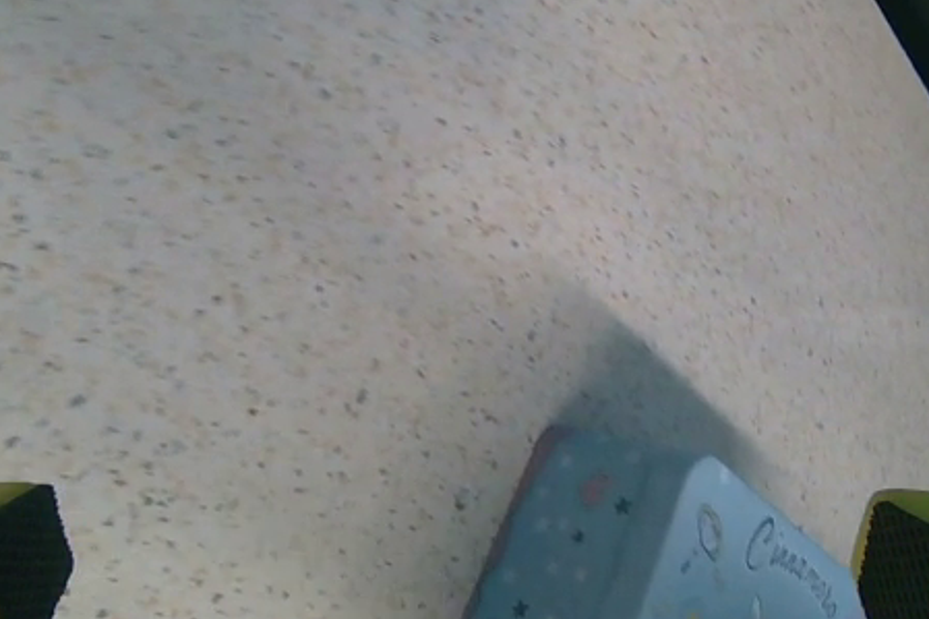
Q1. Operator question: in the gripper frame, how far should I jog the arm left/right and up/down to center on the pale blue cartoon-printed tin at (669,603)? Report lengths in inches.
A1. 2.9 inches right / 6.3 inches down

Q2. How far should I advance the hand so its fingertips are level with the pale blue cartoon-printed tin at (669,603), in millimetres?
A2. 117 millimetres

